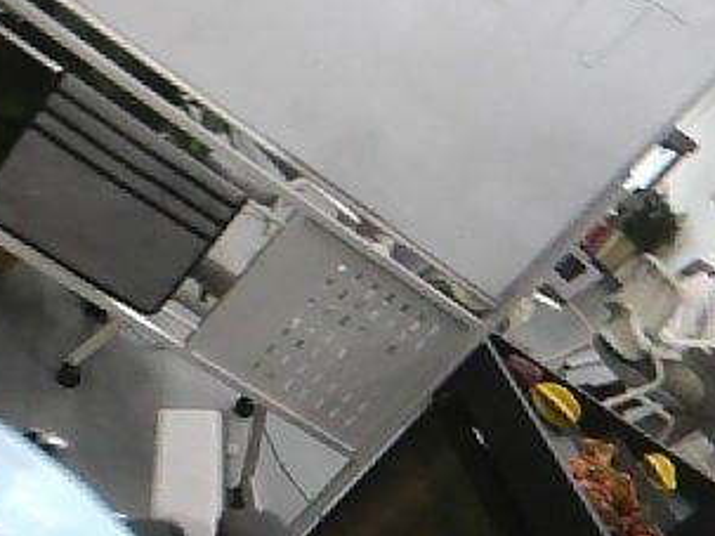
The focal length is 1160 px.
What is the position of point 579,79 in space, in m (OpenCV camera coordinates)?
(0.379, -0.325, 2.104)

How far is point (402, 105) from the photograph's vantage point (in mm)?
2058

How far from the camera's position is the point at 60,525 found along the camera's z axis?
0.084m

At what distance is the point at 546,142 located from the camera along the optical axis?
2.150 metres

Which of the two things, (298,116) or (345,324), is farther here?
(345,324)

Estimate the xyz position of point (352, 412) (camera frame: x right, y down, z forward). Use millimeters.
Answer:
(-9, 290, 2337)

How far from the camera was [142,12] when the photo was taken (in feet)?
6.173

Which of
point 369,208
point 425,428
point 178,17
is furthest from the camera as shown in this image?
point 425,428

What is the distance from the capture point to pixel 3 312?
268.1cm

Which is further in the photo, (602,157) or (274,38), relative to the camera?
(602,157)

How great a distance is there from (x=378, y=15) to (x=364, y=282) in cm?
50.5

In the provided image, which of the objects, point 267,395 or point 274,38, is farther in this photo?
point 267,395

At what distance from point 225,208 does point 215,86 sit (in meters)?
0.223

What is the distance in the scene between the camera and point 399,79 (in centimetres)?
203.2

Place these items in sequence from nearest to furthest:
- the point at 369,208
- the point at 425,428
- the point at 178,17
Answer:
the point at 178,17
the point at 369,208
the point at 425,428

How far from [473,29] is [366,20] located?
7.23 inches

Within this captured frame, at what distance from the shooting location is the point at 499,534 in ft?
6.751

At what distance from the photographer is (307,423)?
232.0 centimetres

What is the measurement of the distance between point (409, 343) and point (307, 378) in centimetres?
20.8

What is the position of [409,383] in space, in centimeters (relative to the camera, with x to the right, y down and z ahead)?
(10.2, 23.1, 233.1)

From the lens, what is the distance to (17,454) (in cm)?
8.7

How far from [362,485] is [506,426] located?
0.440 m

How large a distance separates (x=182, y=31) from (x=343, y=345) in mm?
695
